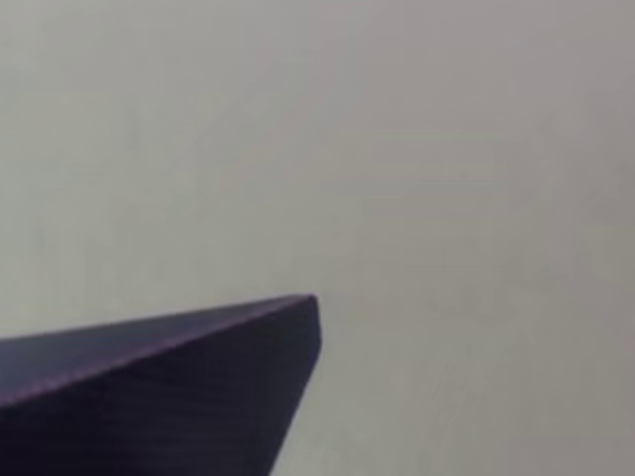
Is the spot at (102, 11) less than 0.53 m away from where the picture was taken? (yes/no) yes
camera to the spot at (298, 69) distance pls 0.330 m
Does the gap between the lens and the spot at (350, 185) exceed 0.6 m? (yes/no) no
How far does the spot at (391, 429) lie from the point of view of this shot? 0.312 m
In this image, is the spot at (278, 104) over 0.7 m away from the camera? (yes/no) no
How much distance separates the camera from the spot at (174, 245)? 0.321 m
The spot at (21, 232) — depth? 0.322 m
